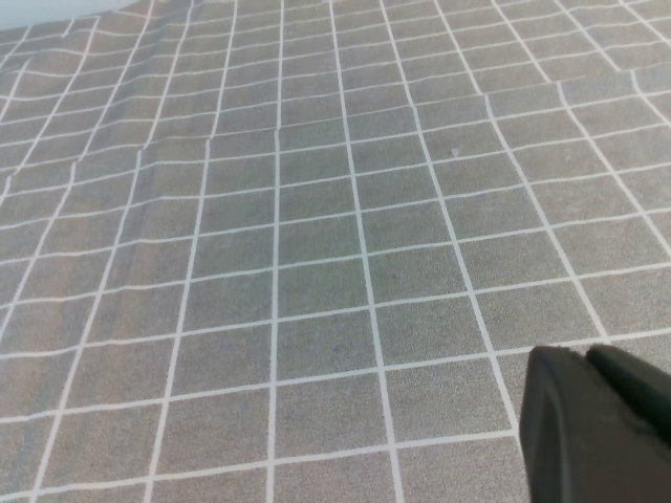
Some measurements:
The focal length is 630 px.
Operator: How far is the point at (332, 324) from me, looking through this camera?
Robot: 31.0 centimetres.
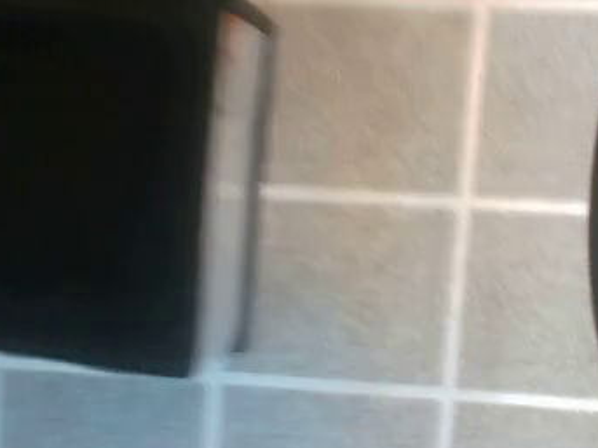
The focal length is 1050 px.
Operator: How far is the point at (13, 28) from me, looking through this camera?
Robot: 19.2 centimetres.
